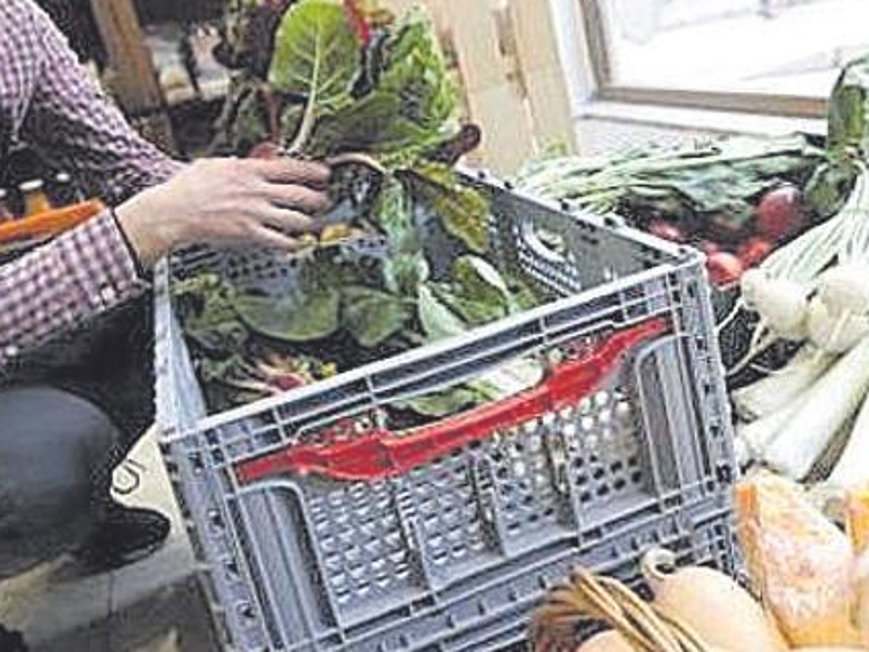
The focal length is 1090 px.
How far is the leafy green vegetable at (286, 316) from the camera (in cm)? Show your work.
Edges: (235, 311), (339, 311)
Actual size ≈ 10.7 cm
Size in the image = 339 - 235 = 104 px
Distance = focal length × actual size / size in the image = 1090 × 10.7 / 104 = 112.1 cm
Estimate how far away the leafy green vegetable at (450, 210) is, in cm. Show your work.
Edges: (419, 164), (484, 253)
Actual size ≈ 11.6 cm
Size in the image = √((484 - 419)² + (253 - 164)²) = 110 px
Distance = focal length × actual size / size in the image = 1090 × 11.6 / 110 = 114.9 cm
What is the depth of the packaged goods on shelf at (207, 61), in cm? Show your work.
Edges: (203, 23), (217, 96)
Actual size ≈ 18.2 cm
Size in the image = √((217 - 203)² + (96 - 23)²) = 74 px
Distance = focal length × actual size / size in the image = 1090 × 18.2 / 74 = 268.1 cm
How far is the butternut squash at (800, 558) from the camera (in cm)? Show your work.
Edges: (788, 478), (803, 646)
Actual size ≈ 9.8 cm
Size in the image = √((803 - 788)² + (646 - 478)²) = 169 px
Distance = focal length × actual size / size in the image = 1090 × 9.8 / 169 = 63.2 cm
